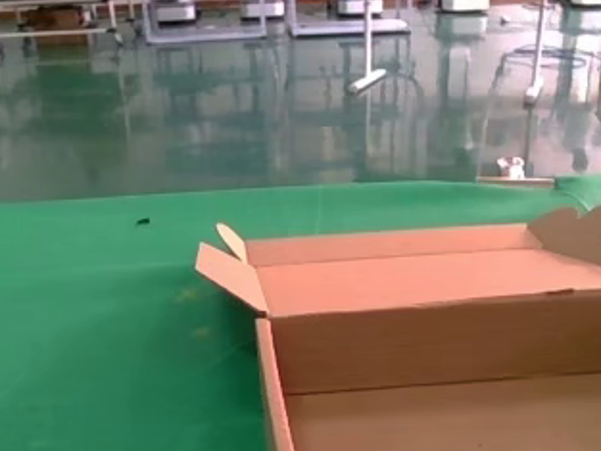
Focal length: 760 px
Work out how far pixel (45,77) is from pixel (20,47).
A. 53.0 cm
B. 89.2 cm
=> B
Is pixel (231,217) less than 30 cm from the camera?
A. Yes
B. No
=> B
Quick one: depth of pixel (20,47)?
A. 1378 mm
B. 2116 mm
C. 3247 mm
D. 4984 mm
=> D
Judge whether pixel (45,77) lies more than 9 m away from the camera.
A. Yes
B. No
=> B
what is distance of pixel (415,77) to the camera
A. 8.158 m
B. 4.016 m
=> B
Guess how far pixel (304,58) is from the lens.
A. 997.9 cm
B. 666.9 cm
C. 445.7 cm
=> C
